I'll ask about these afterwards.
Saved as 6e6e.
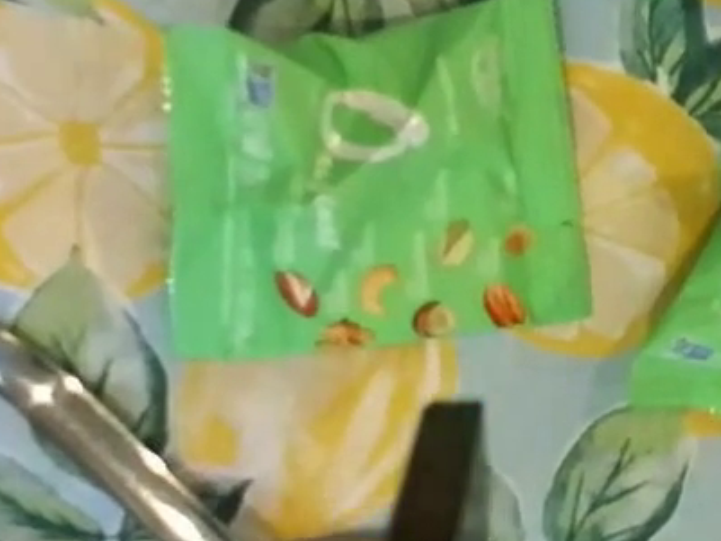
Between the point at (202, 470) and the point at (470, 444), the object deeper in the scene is the point at (202, 470).
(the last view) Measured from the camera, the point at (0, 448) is 0.35 meters away.
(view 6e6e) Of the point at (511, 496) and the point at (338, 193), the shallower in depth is the point at (338, 193).
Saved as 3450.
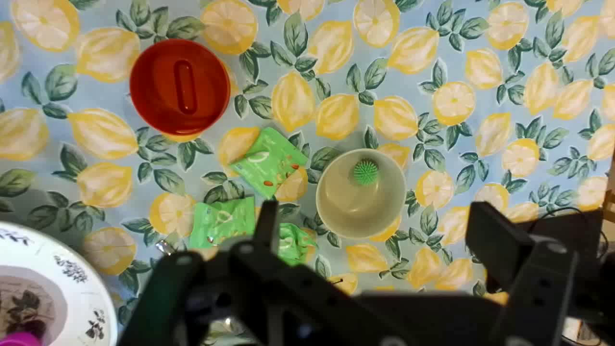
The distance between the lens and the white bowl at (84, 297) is 0.54 meters.
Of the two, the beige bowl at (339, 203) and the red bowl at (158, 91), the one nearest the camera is the red bowl.
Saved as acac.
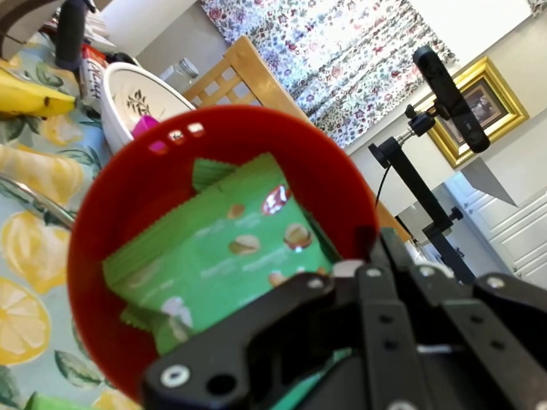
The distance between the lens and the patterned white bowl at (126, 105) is 0.66 meters.
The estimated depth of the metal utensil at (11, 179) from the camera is 0.40 meters.
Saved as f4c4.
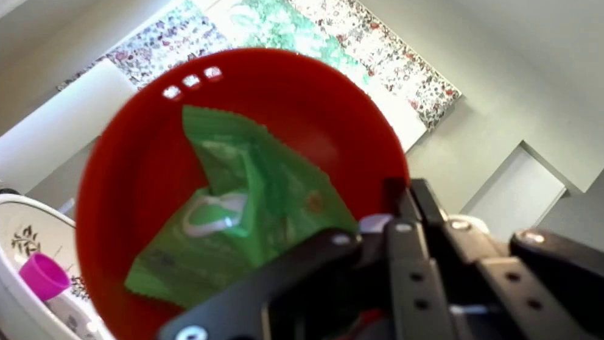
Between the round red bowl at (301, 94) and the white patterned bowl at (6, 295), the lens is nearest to the round red bowl.
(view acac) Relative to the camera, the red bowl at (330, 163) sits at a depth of 0.17 meters.
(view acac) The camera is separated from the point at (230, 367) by 0.09 meters.
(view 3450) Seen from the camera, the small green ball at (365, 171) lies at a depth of 0.57 meters.
